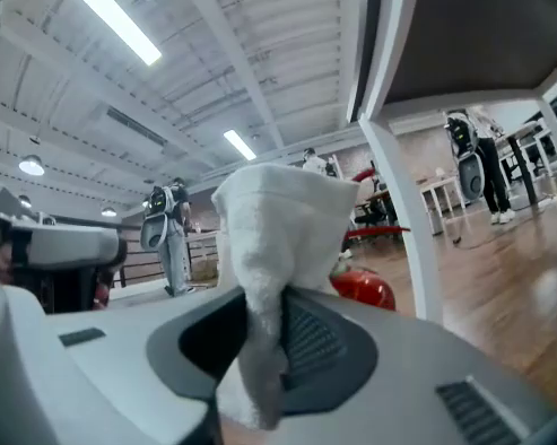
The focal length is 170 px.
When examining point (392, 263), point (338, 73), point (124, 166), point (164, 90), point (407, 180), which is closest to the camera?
point (407, 180)

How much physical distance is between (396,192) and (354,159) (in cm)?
462.8

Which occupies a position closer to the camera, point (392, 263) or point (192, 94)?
point (392, 263)

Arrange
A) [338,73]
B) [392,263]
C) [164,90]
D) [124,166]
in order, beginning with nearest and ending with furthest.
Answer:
[392,263]
[164,90]
[338,73]
[124,166]

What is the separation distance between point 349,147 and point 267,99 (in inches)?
107.68

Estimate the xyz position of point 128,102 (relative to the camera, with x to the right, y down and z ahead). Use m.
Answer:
(-2.395, -1.831, 1.692)

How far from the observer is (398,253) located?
5.722ft

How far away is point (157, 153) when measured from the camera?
302.9 cm

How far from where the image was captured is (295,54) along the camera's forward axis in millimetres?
1891

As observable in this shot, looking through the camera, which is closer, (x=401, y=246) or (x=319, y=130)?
(x=401, y=246)

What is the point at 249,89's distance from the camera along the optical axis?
2.110 meters

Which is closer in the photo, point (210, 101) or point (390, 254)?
point (390, 254)

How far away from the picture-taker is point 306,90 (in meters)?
2.743

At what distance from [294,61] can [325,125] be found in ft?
7.614

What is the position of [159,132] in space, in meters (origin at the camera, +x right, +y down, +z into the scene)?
(-2.252, -1.644, 2.496)

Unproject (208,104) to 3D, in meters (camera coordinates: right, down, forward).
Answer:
(-1.297, -2.167, 2.529)

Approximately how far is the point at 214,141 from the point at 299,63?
266.8 cm

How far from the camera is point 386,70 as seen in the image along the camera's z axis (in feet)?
0.671

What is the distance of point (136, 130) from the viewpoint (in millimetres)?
2219

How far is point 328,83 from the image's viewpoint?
2.599 m

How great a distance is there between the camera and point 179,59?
1.487 meters

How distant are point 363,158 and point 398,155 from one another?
4.674m

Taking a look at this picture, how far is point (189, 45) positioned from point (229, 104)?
1.360 metres
